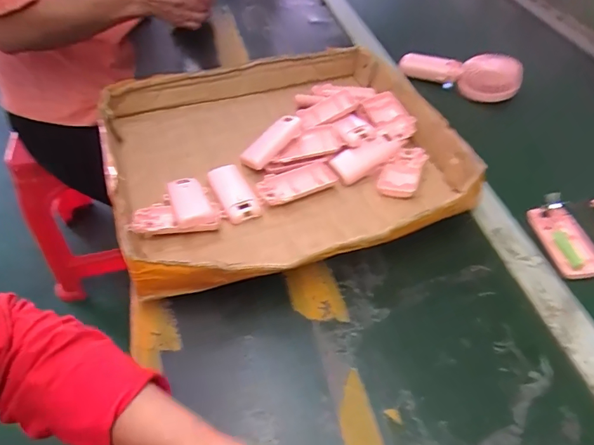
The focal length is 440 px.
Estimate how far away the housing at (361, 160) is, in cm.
56.4
